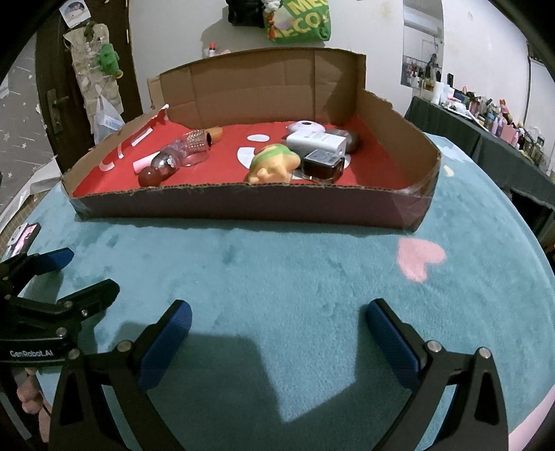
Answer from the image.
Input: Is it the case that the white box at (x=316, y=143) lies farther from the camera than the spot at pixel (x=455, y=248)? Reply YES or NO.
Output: YES
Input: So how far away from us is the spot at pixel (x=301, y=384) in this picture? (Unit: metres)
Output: 0.08 metres
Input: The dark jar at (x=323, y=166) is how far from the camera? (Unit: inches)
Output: 7 inches
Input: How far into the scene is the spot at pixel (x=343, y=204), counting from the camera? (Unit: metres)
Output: 0.13 metres
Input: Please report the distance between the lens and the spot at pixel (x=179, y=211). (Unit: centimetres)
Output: 16 centimetres
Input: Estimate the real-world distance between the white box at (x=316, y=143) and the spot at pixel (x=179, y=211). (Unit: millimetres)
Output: 148 millimetres
